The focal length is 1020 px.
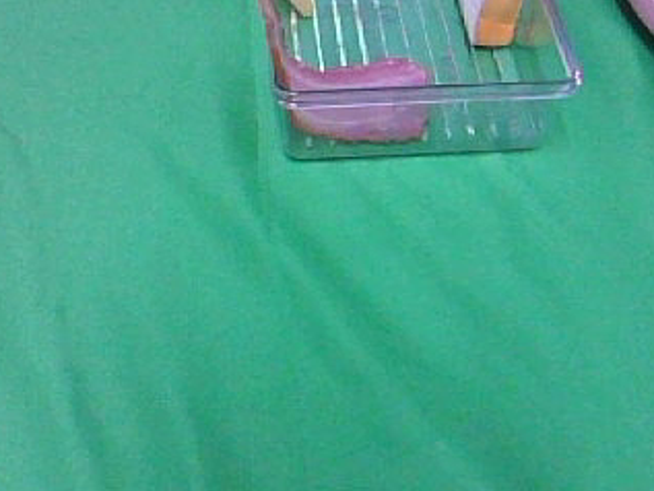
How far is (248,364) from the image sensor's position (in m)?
0.398

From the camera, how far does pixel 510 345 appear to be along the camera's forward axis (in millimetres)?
409

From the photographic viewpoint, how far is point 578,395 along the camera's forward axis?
0.398 meters

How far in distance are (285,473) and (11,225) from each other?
15.7 centimetres

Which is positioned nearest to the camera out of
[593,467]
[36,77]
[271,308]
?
[593,467]

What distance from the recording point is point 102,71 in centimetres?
48.2

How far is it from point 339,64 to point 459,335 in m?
0.155

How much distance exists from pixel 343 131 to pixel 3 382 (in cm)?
17.0

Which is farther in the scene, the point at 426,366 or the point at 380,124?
the point at 380,124

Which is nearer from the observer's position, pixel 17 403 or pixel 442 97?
pixel 17 403

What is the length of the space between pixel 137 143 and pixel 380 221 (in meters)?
0.116

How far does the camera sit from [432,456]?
0.380 metres

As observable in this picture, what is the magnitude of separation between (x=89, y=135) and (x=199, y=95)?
0.054 meters

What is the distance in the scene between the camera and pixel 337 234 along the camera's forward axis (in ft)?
1.424

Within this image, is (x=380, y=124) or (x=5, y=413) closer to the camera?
(x=5, y=413)

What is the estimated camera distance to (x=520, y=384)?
39.9cm

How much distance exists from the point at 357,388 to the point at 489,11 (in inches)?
7.83

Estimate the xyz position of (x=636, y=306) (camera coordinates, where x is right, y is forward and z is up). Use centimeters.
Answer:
(12.7, 42.1, -2.5)

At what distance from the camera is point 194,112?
47.0 centimetres

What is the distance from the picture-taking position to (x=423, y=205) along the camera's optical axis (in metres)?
0.445

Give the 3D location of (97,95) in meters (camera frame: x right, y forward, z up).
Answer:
(-0.107, 0.472, 0.070)

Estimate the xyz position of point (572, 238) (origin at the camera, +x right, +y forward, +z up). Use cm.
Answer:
(10.6, 43.9, 0.3)

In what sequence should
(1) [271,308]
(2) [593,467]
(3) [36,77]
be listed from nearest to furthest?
(2) [593,467] → (1) [271,308] → (3) [36,77]
